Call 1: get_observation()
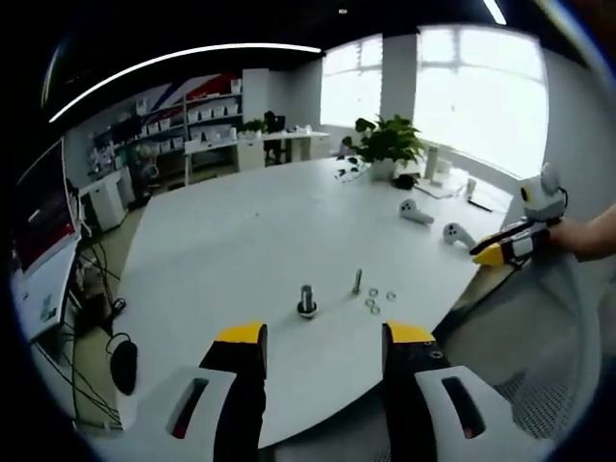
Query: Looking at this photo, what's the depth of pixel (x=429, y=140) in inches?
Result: ~90.7 in
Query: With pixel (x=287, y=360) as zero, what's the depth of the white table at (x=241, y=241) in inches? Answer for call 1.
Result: ~10.3 in
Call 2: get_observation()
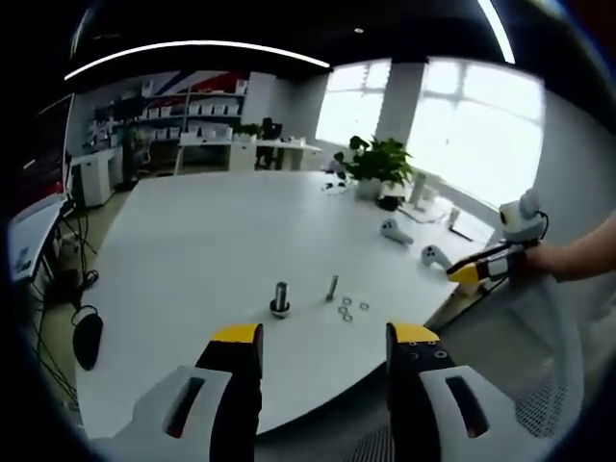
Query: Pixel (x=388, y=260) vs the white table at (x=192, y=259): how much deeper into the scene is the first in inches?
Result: ~6.8 in
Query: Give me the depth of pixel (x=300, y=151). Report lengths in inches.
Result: ~131.7 in
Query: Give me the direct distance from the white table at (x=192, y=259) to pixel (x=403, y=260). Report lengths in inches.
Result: ~23.1 in
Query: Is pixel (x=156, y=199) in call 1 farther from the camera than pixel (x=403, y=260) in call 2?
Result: Yes
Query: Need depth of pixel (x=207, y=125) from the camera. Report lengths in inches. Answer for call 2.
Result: ~157.4 in
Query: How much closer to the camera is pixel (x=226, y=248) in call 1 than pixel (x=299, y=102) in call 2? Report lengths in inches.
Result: 159.7 in
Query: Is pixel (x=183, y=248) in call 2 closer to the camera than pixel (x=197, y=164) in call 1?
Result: Yes
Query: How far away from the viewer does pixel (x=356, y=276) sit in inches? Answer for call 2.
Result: ~19.0 in
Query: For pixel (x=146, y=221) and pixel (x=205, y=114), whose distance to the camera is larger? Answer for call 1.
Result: Pixel (x=205, y=114)
